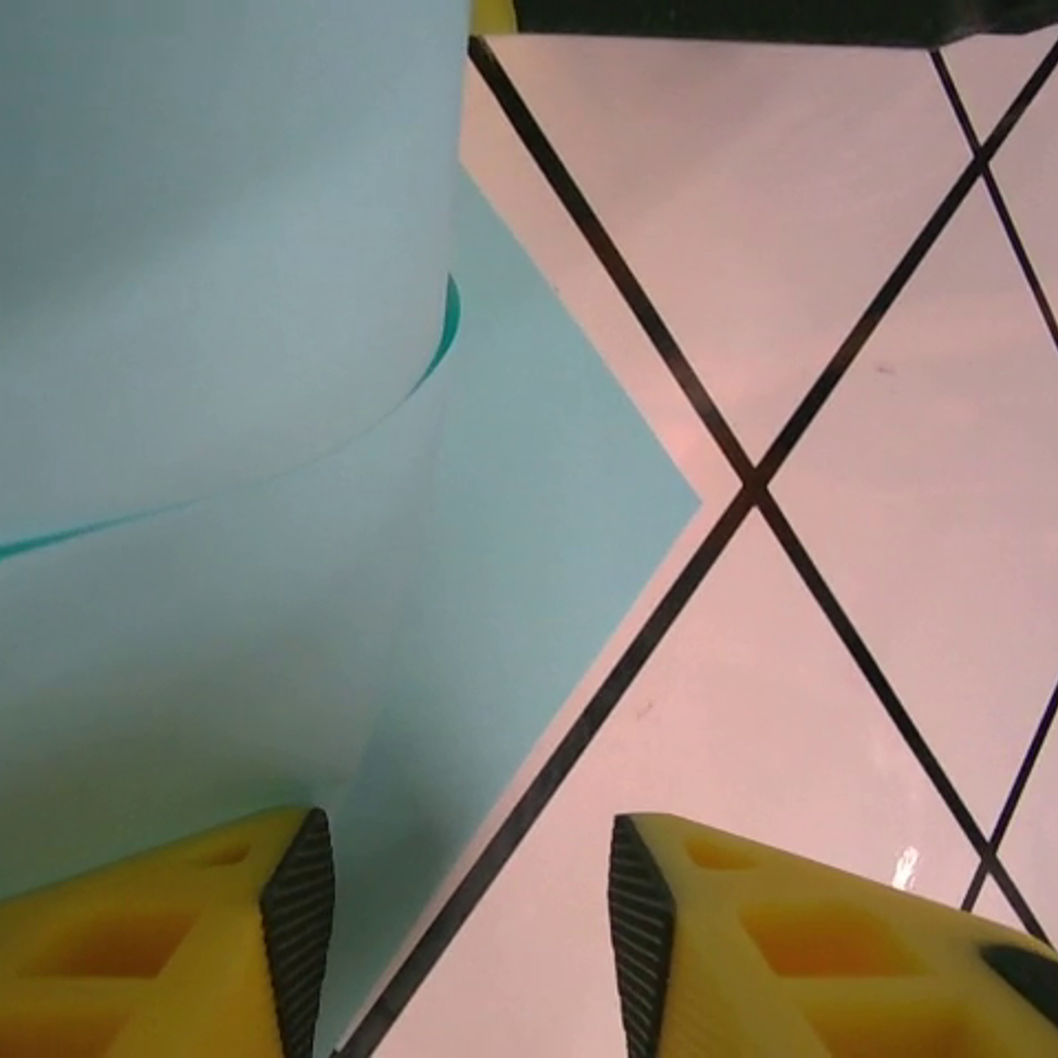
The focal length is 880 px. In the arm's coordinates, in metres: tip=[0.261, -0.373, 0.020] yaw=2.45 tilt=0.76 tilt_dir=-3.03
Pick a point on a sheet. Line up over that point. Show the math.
Sheet: at (153, 331)
Going straight down, the gripper lands at: (411, 824)
Gap right in the image ≈ -0.033 m
Gap up in the image ≈ 0.053 m
Image right, in the arm's axes = (cos(yaw), sin(yaw)) = (cos(2.45), sin(2.45)) = (-0.770, 0.638)
Image up, in the arm's axes = (-sin(yaw), cos(yaw)) = (-0.638, -0.770)
Move = gap right × image right + gap up × image up = -0.033 × (-0.770, 0.638) + 0.053 × (-0.638, -0.770) = (-0.008, -0.062) m
Target = tip + move = (0.261, -0.373) + (-0.008, -0.062) = (0.253, -0.435) m
Distance to move = √((-0.008)² + (-0.062)²) = 0.063 m
Lined up already (within 0.02 m)? 0.063 ≥ 0.02, so no
